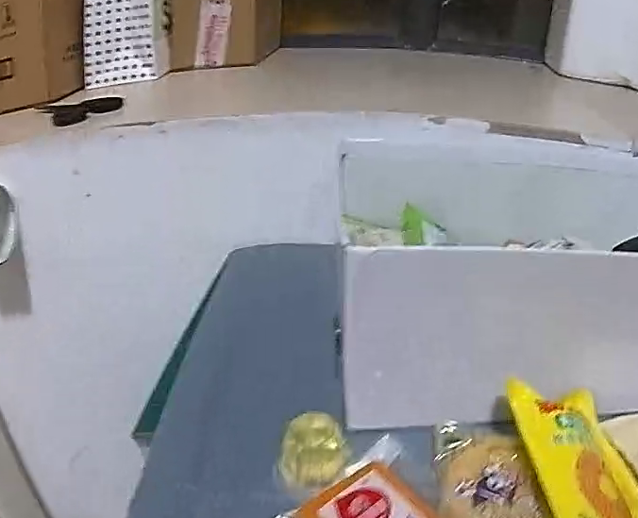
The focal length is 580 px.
How far away does the point @ x=592, y=491 sit from the point where this was shot (centimeters)? Tell me briefly. 24 cm, roughly.
How much farther from the camera is point x=99, y=90 than the white rectangular cardboard box @ x=549, y=330 (centimeters)? Tell me briefly. Looks like 46 cm.
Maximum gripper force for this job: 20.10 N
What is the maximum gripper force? 20.10 N
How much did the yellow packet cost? Can't tell from the photo.
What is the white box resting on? It rests on a flat blue-grey surface.
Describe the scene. An open white box with some items inside sits on a blue-grey surface, with several colourful packets in front of it. Behind is a pale surface with worn edges, and brown cardboard boxes stand further back on the floor.
Not the pixel distance, the real one: how far is point x=99, y=90 from point x=193, y=208 (centimeters)? Tell me briefly. Approximately 34 cm.
